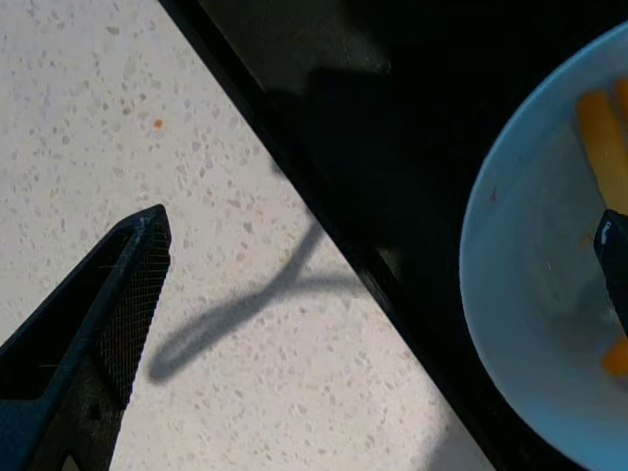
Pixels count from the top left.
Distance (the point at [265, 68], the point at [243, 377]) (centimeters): 13.6
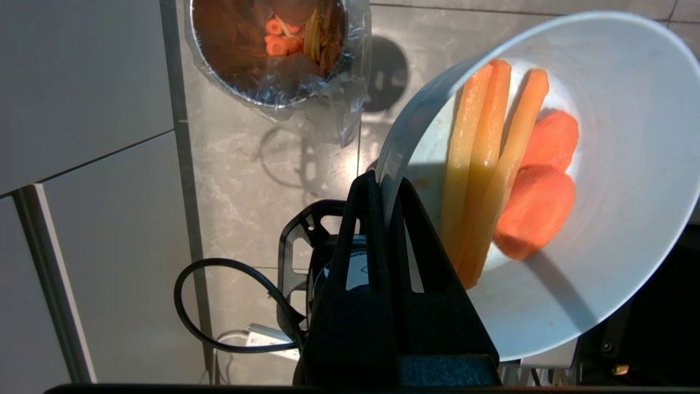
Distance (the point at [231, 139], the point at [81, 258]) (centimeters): 39.4
